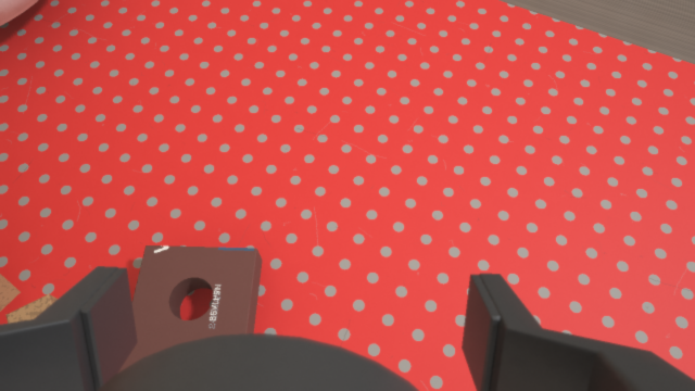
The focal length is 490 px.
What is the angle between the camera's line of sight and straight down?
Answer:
28 deg.
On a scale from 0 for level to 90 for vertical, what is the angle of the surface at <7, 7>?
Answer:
59 deg.
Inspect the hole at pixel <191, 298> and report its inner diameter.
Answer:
0.02 meters.
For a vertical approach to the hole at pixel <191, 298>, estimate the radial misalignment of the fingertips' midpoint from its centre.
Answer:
0.08 meters.
